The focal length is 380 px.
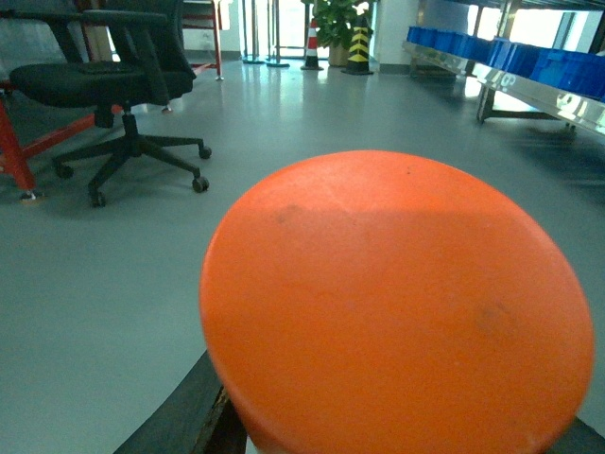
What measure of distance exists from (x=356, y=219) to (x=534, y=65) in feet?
7.397

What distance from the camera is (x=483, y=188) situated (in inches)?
2.88

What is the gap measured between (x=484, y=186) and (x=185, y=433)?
0.229ft

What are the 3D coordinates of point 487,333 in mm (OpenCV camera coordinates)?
(31, 17, 66)

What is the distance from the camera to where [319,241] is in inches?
2.87

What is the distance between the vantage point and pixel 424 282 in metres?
0.071

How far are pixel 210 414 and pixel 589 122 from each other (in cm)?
175.9

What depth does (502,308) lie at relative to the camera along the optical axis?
6.9 centimetres

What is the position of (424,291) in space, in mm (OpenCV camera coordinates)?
(21, 10, 71)

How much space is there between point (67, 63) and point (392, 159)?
1810 mm

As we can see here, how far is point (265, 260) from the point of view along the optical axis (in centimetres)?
7.3

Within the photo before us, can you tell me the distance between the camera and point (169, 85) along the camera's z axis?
1359 mm

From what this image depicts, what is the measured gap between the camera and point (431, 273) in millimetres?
72

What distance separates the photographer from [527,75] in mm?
1901

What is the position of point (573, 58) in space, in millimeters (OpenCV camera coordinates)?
(1077, -725, 1546)

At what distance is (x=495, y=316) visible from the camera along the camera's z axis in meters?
0.068
